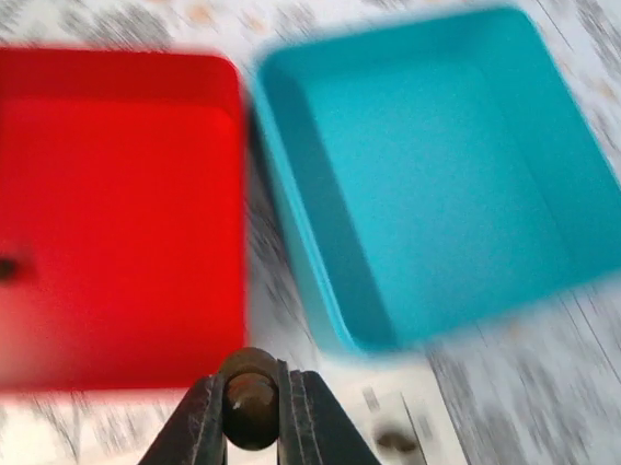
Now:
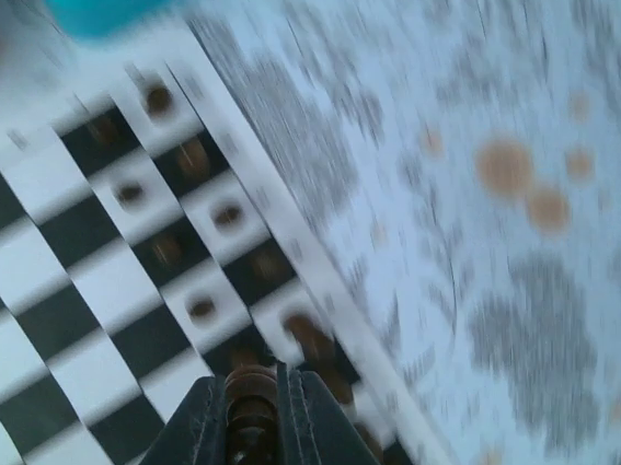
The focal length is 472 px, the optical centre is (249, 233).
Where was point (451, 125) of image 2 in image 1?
out of view
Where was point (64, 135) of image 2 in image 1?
hidden
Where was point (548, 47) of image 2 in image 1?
out of view
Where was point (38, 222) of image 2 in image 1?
out of view
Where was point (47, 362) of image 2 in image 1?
out of view
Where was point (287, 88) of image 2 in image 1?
[513, 447]
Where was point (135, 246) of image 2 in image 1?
out of view
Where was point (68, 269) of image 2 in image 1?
out of view
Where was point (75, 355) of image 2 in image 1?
out of view
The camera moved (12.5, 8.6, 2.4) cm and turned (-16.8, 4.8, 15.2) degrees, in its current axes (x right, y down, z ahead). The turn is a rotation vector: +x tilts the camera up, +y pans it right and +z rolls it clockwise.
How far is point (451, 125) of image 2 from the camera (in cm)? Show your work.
In image 1: out of view, so can't triangulate
Estimated depth ≈ 29.5 cm
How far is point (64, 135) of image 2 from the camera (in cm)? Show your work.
In image 1: hidden, so can't triangulate
Estimated depth ≈ 26.4 cm
